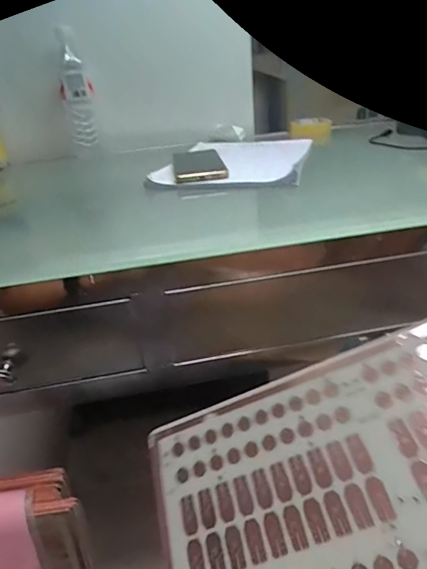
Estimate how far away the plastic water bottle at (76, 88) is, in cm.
83.5
